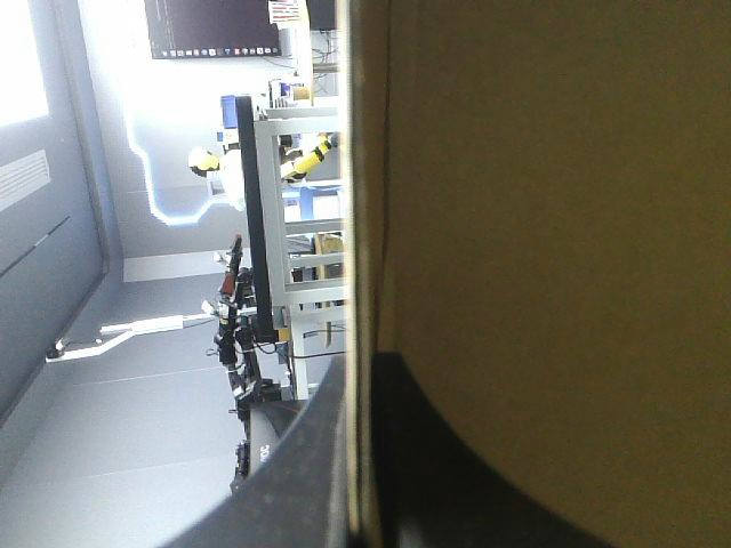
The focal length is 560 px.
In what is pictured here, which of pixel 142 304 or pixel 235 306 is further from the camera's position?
pixel 142 304

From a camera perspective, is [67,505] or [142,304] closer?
[67,505]

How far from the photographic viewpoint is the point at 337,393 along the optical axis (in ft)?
0.320

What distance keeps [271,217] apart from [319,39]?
264.4 cm

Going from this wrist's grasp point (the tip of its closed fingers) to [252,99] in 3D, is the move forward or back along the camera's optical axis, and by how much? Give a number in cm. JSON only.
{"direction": "forward", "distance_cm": 141.3}

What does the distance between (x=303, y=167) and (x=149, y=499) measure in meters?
2.184

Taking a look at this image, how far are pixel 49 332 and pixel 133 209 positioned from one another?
140.9cm

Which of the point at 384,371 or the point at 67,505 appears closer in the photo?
the point at 384,371

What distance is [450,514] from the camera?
0.064 m

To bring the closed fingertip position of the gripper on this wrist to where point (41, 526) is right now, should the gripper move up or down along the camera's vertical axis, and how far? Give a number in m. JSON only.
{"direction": "down", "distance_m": 1.553}

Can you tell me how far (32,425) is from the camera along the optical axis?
3780 mm

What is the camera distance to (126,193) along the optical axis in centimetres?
521.1

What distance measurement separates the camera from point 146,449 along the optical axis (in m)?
3.711

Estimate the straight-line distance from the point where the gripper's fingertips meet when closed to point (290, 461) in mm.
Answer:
44

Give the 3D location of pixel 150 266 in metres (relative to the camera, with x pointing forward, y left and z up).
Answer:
(5.468, 2.030, -0.199)

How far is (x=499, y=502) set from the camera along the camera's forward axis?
66mm

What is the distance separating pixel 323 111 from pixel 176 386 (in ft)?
10.138

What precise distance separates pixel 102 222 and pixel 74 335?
1113 millimetres

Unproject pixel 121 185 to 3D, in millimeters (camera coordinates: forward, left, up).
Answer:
(5172, 2175, 551)

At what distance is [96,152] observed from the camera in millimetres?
4966

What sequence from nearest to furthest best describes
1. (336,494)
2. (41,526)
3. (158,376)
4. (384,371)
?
(336,494)
(384,371)
(41,526)
(158,376)

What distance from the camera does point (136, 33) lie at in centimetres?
468.2

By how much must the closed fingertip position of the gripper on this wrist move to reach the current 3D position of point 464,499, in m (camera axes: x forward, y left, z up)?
(-0.053, -0.011, 0.002)

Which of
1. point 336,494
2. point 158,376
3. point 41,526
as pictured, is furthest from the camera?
point 158,376

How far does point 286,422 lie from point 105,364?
2642mm

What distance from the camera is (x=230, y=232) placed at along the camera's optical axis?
5.520 metres

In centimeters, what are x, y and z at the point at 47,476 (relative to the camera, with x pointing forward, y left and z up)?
(349.2, 191.7, -141.5)
